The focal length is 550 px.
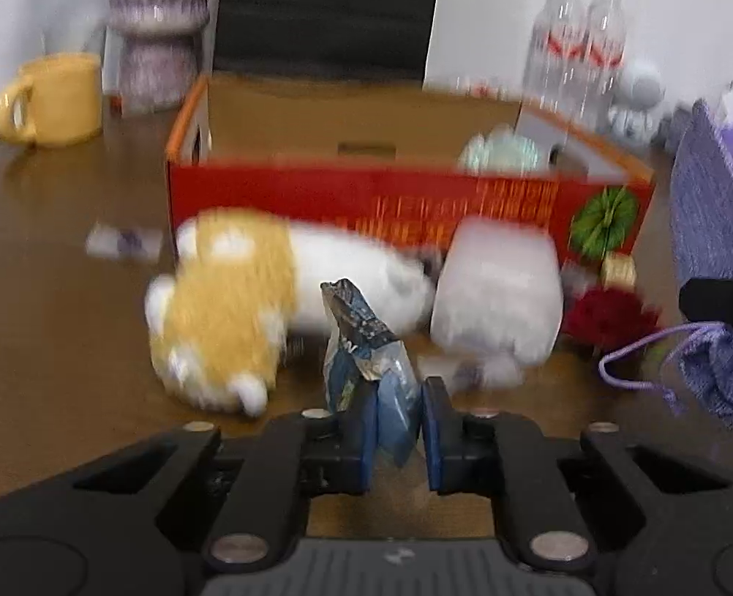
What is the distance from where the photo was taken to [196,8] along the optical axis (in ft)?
1.87

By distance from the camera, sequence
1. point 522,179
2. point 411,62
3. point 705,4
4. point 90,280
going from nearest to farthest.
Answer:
point 90,280 < point 522,179 < point 411,62 < point 705,4

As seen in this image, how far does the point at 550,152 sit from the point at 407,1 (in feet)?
0.84

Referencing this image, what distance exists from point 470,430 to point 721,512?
0.176 feet

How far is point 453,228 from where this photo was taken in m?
0.34

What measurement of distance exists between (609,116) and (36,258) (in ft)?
2.53

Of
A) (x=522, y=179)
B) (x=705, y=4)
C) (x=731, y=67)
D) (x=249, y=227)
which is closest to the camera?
(x=249, y=227)

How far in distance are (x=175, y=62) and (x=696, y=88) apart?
81.2cm

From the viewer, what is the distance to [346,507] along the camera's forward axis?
0.20 meters

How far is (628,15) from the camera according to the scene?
0.69 meters

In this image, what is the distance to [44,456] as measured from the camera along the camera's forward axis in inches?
7.56

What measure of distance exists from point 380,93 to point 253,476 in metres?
0.48

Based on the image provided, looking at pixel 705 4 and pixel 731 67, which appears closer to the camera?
pixel 705 4

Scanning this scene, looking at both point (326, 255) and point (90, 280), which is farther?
point (90, 280)

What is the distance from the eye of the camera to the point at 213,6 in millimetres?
626

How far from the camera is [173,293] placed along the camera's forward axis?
0.21 metres

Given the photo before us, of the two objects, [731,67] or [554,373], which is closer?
[554,373]

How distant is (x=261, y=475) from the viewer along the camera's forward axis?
0.264 ft

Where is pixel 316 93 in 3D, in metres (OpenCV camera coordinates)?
(-0.049, -0.191, 0.488)

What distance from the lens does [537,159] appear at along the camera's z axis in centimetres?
40.8

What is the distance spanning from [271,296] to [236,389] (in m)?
0.04

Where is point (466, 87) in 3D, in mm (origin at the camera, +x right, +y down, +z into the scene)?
(127, -269, 659)

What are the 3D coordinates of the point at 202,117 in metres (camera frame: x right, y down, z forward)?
(-0.138, -0.147, 0.423)
